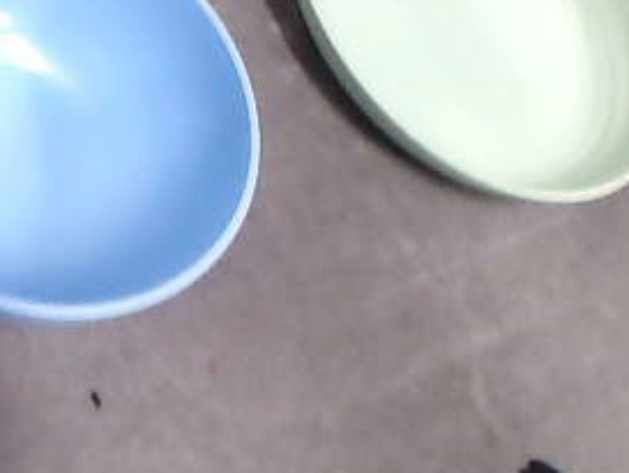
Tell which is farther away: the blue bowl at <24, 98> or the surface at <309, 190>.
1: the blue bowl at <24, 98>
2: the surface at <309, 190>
2
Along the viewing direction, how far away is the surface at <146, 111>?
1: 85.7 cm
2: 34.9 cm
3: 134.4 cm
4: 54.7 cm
2
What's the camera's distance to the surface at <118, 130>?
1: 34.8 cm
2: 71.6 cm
1
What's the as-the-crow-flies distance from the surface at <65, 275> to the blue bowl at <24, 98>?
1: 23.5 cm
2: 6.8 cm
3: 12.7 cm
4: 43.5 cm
2
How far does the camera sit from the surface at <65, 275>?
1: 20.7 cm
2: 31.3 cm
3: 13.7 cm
2
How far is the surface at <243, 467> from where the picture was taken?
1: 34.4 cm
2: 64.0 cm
1
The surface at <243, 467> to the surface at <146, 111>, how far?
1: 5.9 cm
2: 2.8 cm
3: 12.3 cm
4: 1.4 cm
3
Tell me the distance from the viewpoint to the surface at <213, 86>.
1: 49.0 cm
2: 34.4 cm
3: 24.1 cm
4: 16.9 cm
2
